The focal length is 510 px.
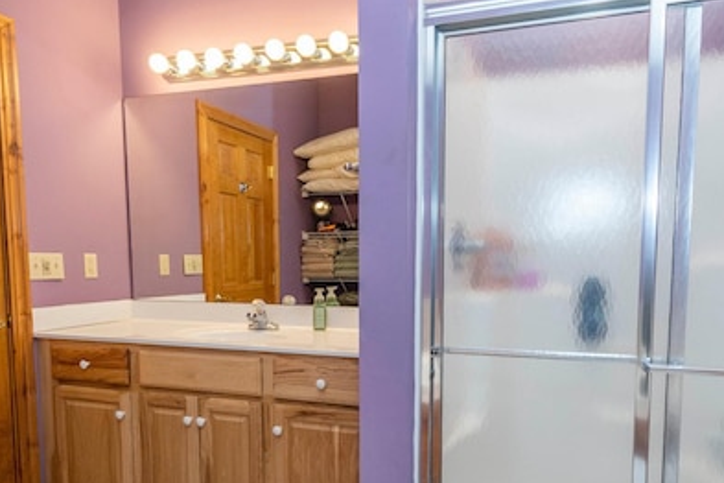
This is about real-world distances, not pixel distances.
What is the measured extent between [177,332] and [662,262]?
1.99m

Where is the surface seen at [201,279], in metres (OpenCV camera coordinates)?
(-0.79, 0.20, 2.62)

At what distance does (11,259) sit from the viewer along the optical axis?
227 cm

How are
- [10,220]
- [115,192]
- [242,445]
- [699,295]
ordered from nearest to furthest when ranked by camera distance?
[699,295] < [242,445] < [10,220] < [115,192]

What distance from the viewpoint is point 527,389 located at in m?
1.26

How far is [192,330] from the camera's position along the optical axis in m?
2.42

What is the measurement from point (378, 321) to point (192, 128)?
1.77m

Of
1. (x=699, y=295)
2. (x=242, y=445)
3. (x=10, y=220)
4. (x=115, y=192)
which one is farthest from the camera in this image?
(x=115, y=192)

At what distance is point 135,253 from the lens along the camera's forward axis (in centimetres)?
278

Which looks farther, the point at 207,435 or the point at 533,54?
the point at 207,435

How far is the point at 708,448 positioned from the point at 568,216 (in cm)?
65

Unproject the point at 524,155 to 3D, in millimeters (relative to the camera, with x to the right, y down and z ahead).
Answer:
(413, -212, 1284)

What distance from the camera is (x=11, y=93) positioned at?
7.60 feet

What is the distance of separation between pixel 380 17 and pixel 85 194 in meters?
1.90

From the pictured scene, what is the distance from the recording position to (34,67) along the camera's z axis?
7.96 feet

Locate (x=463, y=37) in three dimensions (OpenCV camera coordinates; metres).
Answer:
(0.26, -0.51, 1.34)

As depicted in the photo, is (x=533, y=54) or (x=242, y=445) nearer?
(x=533, y=54)

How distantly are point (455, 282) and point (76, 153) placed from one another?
207 centimetres

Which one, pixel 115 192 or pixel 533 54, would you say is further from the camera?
pixel 115 192

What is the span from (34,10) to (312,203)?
4.70ft

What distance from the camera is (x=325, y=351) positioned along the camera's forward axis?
1782 millimetres

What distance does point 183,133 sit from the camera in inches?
106

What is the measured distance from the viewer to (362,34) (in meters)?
1.36
